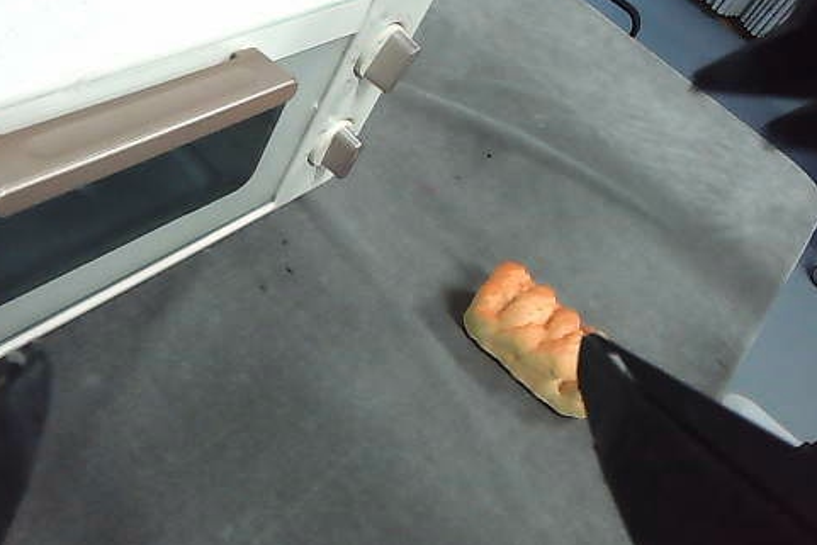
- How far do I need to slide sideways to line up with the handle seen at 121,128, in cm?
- For the handle seen at 121,128: 6.8 cm to the left.
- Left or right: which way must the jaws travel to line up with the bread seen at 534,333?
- right
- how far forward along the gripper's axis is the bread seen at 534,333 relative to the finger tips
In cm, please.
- Still 31.2 cm.
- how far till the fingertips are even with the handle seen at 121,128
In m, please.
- 0.148 m from the fingertips.
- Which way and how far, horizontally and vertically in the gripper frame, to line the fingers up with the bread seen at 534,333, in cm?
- To center the bread seen at 534,333 on the tool axis, the gripper moves 13.4 cm to the right and 19.0 cm down.
